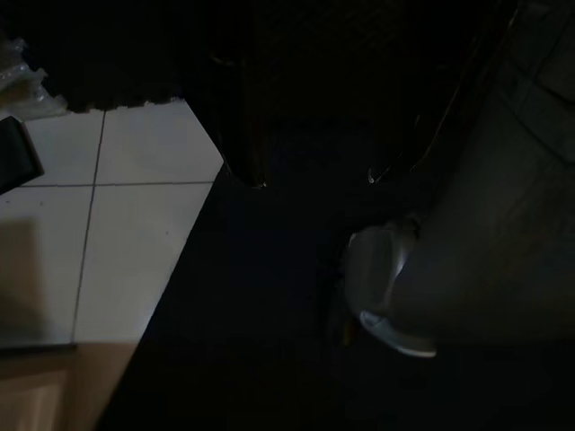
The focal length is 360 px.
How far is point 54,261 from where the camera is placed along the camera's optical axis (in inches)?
25.64

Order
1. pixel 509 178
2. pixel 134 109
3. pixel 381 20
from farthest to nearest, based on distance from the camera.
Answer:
pixel 134 109 → pixel 509 178 → pixel 381 20

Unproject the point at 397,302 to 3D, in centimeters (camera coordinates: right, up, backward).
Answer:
(8.1, -5.8, -26.5)

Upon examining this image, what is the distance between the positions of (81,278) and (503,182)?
0.68m

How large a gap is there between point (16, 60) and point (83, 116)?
135 millimetres

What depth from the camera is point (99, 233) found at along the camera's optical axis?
0.67m

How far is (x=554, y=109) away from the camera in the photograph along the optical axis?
13.2 centimetres

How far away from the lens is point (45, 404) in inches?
19.49

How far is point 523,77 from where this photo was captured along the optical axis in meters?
0.14

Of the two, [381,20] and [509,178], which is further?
[509,178]

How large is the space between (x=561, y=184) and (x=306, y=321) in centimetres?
47.8

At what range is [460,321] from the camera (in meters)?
0.21

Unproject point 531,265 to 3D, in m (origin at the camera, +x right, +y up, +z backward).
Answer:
(0.118, -0.020, -0.171)

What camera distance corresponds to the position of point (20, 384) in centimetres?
43.7

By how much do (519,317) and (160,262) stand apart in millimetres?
574

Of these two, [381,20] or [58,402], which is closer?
[381,20]

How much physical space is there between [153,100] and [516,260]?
72.2cm

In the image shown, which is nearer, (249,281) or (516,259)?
(516,259)

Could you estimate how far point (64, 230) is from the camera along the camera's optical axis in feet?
2.20

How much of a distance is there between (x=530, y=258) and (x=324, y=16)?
0.16 meters

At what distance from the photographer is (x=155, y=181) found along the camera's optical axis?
0.69 metres

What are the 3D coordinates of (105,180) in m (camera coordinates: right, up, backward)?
(-0.356, 0.085, -0.696)

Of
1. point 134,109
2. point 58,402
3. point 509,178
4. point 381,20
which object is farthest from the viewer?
point 134,109
